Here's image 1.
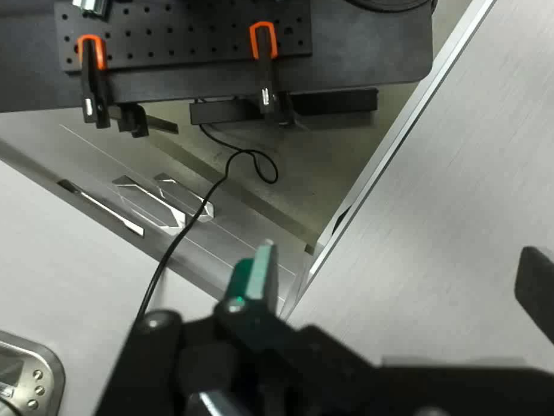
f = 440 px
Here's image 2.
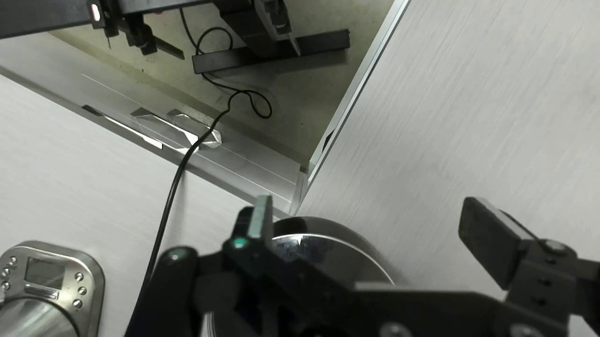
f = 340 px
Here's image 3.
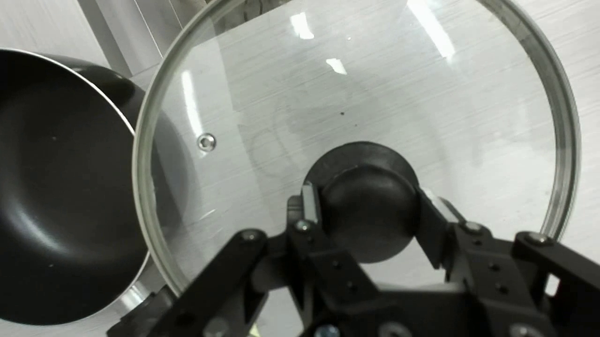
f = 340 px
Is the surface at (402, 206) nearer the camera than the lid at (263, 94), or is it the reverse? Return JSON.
{"answer": "surface at (402, 206)"}
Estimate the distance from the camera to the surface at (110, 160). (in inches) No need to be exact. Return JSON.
{"answer_in": 15}
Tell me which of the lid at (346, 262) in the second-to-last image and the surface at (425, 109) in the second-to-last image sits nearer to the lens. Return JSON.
{"answer": "lid at (346, 262) in the second-to-last image"}
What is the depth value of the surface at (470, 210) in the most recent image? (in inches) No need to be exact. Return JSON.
{"answer_in": 15}
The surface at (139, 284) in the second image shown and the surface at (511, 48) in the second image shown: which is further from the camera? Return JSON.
{"answer": "surface at (139, 284) in the second image shown"}
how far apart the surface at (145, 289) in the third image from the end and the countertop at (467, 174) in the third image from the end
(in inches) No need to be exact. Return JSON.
{"answer_in": 19}
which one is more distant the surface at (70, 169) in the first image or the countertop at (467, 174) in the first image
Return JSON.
{"answer": "surface at (70, 169) in the first image"}
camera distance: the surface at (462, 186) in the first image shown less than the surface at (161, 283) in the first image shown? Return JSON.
{"answer": true}
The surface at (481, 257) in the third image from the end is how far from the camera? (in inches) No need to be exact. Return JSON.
{"answer_in": 22}
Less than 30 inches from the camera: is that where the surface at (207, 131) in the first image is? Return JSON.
{"answer": false}
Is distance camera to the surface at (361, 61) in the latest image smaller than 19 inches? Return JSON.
{"answer": true}
